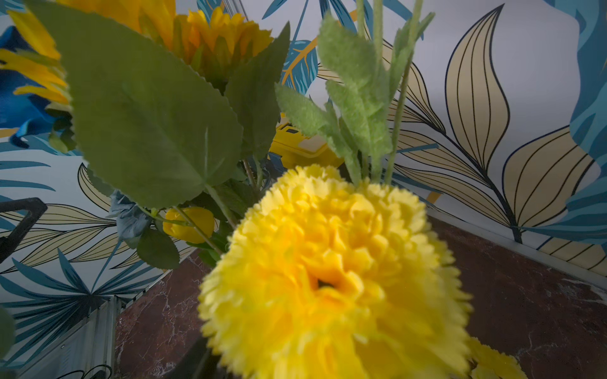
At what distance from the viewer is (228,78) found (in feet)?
0.436

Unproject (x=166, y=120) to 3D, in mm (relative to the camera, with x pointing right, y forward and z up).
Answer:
(-63, 101, 29)

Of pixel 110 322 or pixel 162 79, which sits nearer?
pixel 162 79

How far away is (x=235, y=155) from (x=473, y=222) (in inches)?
20.19

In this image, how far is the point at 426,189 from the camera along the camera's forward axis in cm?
48.7

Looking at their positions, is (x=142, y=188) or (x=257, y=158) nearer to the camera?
(x=142, y=188)

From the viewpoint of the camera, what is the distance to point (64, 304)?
58.3cm

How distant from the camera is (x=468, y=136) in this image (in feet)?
1.191

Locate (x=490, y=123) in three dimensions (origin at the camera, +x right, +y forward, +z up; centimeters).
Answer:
(29.6, 32.8, 9.2)

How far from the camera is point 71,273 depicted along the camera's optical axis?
0.570 metres

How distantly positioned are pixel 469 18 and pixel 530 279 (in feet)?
1.229

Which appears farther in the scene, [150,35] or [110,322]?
[110,322]

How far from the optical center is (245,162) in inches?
6.67

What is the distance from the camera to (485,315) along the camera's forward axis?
0.324 metres

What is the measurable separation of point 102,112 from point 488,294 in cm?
49.8

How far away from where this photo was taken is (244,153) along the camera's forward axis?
160 millimetres

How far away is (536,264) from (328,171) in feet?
1.575

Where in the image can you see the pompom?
(335, 279)
